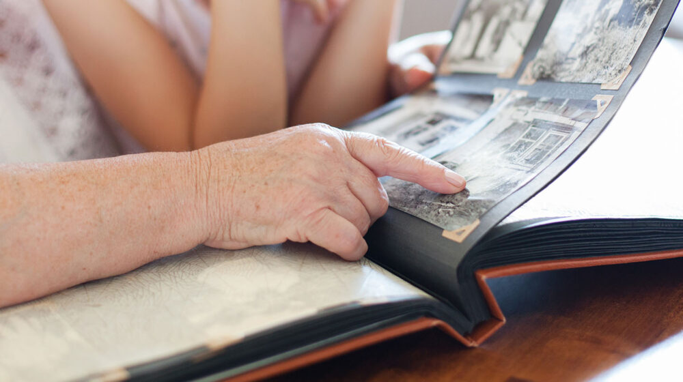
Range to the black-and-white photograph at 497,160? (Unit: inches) about 12.6 inches
